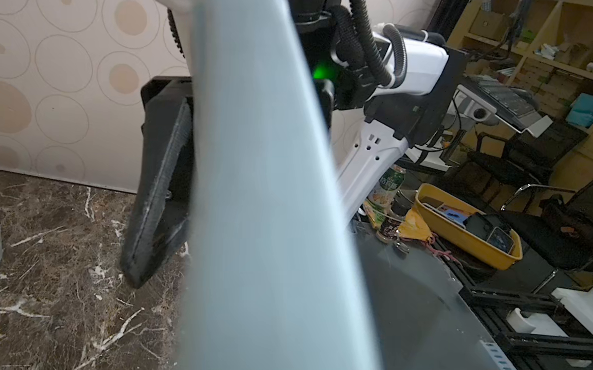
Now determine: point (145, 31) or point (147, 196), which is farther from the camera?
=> point (145, 31)
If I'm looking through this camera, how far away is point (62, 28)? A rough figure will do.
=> 548 mm
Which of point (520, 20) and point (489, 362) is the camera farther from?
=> point (489, 362)
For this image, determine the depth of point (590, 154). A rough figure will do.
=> 3139 mm
